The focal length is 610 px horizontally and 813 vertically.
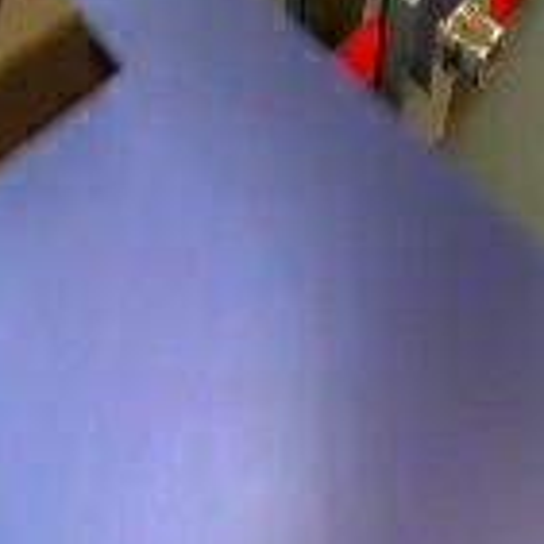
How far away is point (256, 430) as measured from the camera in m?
0.064

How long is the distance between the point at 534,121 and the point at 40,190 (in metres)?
0.123

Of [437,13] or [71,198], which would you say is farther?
[437,13]

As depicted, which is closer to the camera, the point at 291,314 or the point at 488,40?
the point at 291,314

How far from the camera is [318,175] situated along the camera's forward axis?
7.8 centimetres

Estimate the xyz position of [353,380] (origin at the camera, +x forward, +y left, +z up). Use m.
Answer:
(0.065, -0.009, -0.009)

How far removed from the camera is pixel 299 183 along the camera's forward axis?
7.8cm

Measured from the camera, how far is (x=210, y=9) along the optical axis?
96 mm

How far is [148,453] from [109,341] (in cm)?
1.2

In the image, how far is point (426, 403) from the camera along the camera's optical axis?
6.3 centimetres

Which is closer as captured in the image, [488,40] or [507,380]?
[507,380]

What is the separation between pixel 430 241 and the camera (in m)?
0.072

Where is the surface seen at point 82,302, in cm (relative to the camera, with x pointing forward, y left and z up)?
(7.3, 2.2, -0.3)

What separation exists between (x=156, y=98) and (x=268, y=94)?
16 millimetres

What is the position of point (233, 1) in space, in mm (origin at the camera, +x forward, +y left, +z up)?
(96, 6, 33)

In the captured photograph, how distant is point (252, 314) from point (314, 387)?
0.033ft

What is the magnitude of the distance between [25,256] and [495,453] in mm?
57

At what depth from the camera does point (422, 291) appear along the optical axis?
2.72 inches

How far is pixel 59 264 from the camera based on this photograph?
7.6 cm

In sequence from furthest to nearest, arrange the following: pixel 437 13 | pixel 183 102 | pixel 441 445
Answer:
pixel 437 13, pixel 183 102, pixel 441 445

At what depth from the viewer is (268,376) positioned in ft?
0.218

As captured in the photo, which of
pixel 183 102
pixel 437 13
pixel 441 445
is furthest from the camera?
pixel 437 13

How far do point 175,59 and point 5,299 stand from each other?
35 millimetres
